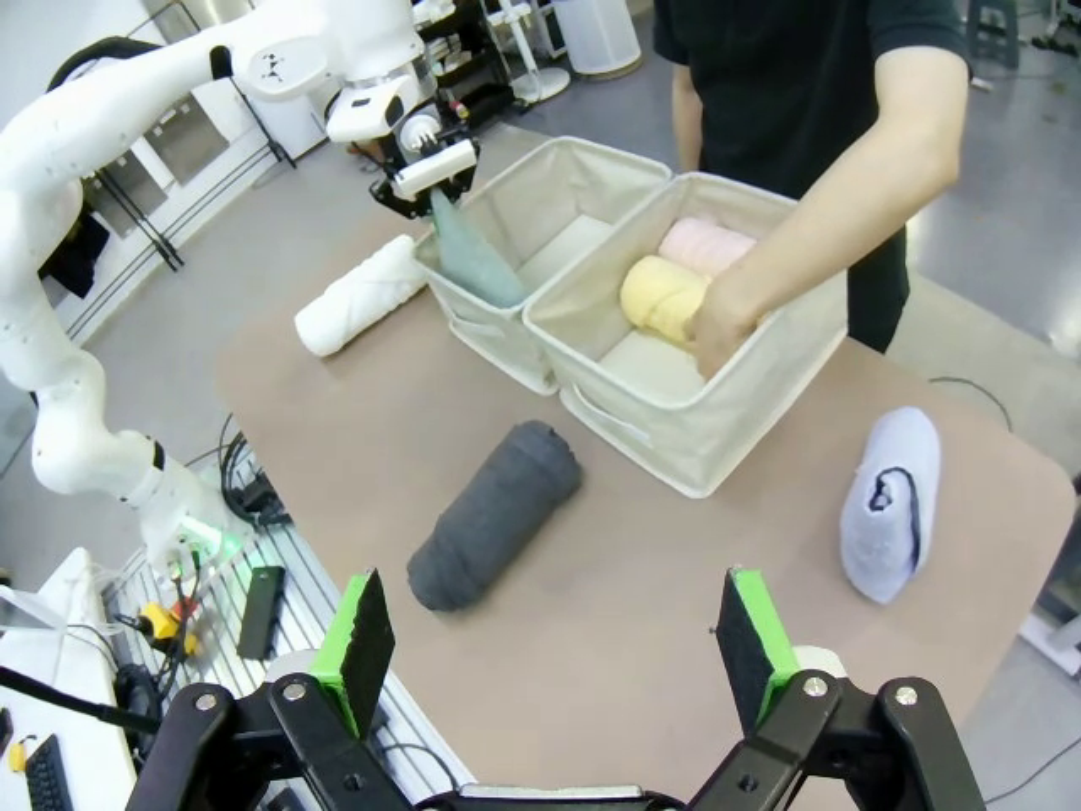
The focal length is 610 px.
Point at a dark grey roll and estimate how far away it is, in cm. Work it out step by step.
Location: (531, 473)
Endpoints: (419, 600), (561, 440)
Size in the image = √((561 − 419)² + (600 − 440)²) = 214 px
Real size ≈ 20.7 cm
Distance = focal length × real size / size in the image = 610 × 20.7 / 214 = 59.0 cm
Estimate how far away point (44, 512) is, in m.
2.543
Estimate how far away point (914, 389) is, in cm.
56.8
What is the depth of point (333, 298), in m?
0.842
